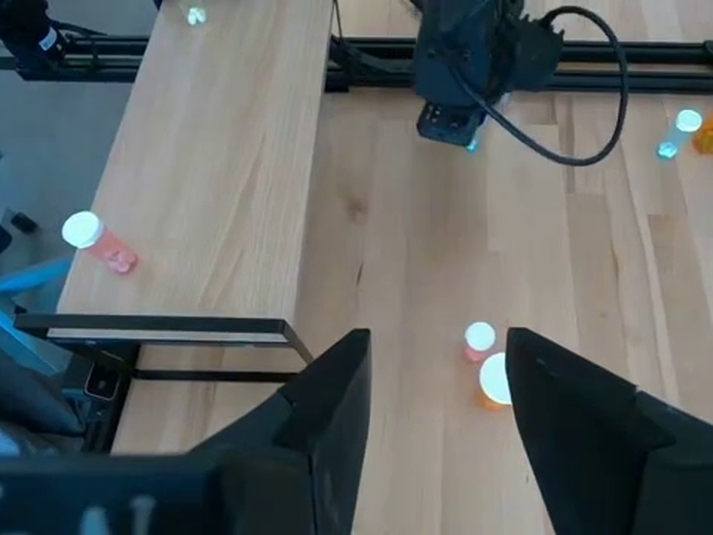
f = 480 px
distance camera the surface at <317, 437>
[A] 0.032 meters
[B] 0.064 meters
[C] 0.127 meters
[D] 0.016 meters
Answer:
[B]
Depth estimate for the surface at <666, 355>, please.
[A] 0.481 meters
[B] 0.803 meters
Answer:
[A]
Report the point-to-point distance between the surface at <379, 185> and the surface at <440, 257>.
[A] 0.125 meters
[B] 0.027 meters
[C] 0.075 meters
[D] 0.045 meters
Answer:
[A]
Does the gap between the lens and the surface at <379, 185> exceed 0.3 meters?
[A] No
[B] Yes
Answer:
[B]
